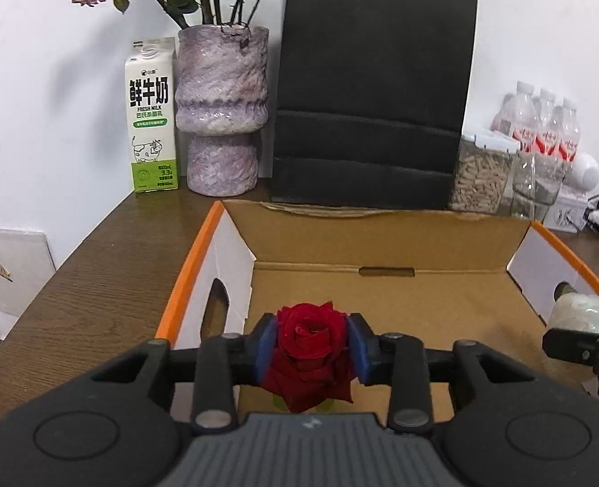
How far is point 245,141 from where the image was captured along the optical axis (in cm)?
45.7

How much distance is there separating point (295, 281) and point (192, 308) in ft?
0.459

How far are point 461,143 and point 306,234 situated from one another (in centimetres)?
28.7

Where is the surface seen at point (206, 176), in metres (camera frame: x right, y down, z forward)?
(-0.133, -0.095, 0.464)

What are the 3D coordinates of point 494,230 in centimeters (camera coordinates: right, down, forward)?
(20.5, -1.3, 31.3)

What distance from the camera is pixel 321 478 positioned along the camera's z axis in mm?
45

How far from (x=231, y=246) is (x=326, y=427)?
0.234 metres

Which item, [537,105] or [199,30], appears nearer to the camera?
[199,30]

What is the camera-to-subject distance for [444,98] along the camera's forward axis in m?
0.390

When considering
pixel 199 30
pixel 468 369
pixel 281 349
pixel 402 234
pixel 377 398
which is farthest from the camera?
pixel 199 30

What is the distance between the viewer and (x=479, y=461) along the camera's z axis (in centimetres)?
4.3

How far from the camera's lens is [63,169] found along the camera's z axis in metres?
0.575

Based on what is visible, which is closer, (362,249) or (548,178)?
(362,249)

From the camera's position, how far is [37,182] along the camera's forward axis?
589mm

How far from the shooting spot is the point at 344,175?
17.88 inches

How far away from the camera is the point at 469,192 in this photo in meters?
0.469

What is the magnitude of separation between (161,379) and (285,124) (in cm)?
39.4
